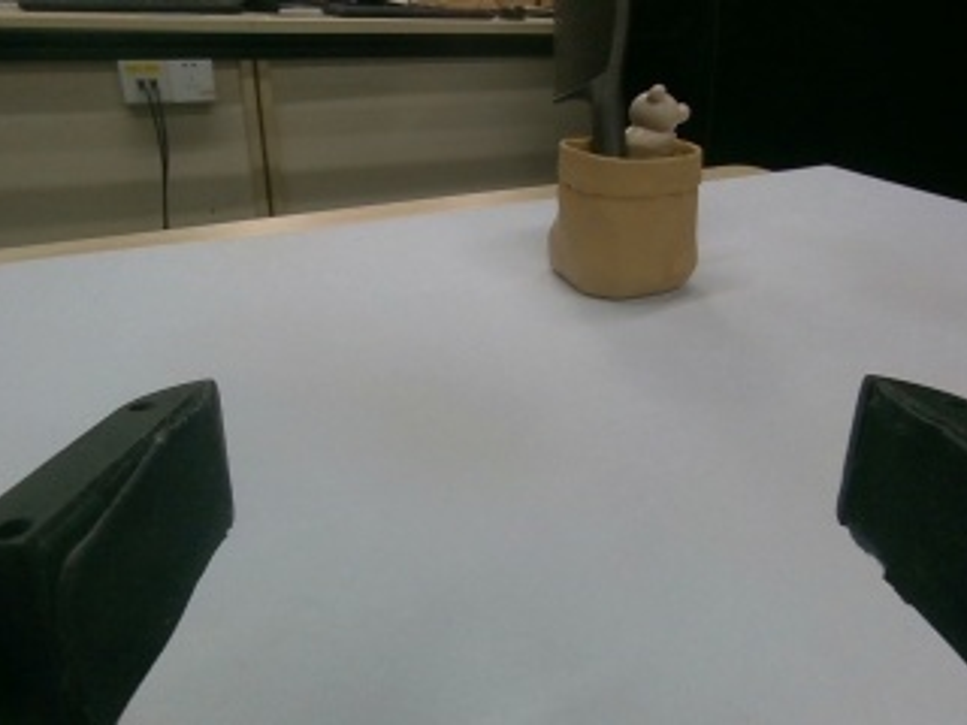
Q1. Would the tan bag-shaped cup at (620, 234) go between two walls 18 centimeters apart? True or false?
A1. true

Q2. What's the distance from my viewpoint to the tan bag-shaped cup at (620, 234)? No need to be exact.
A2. 34 centimeters

